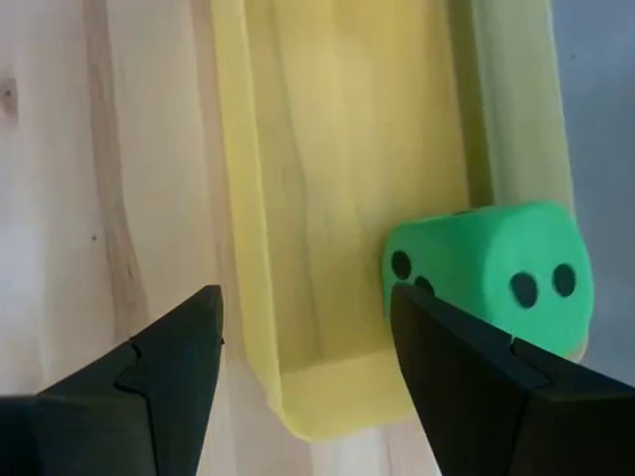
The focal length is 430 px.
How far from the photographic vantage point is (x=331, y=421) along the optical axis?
188 millimetres

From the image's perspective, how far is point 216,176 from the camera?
231 millimetres

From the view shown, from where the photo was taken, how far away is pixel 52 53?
19.8 centimetres

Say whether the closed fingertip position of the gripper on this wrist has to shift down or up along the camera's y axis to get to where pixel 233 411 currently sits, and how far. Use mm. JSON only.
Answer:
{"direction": "down", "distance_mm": 75}

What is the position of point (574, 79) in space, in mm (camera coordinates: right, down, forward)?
(986, -610, 1748)

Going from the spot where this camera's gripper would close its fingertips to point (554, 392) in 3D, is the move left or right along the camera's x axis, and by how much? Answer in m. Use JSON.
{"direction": "right", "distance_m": 0.032}

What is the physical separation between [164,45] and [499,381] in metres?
0.226

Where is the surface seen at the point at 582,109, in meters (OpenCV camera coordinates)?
(1.017, -0.498, 1.754)

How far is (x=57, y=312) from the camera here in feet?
0.635

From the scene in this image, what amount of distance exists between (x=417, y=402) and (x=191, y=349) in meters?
0.051

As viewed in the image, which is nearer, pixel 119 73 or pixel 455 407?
pixel 455 407

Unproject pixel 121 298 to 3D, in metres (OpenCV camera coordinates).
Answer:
(-0.098, 0.030, 0.207)

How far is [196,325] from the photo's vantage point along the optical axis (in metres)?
0.080

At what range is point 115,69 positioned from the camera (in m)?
0.210

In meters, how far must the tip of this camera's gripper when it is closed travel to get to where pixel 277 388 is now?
0.078

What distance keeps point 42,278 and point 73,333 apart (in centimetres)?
3.0

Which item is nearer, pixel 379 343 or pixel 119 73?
pixel 119 73

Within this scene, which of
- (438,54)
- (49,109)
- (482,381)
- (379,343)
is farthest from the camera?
(438,54)

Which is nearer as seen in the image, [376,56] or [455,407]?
[455,407]

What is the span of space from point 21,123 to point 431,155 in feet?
0.788

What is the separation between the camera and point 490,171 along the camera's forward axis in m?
0.299

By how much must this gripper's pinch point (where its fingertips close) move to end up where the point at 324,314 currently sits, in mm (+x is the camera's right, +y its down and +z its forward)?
(4, 27, 146)

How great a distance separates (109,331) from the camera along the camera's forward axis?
20.3 centimetres

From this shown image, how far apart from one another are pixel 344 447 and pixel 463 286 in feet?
0.410

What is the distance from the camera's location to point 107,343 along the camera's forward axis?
20.3 centimetres

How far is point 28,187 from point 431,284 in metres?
0.202

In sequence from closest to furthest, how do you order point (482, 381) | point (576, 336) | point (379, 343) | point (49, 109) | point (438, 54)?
point (482, 381), point (49, 109), point (576, 336), point (379, 343), point (438, 54)
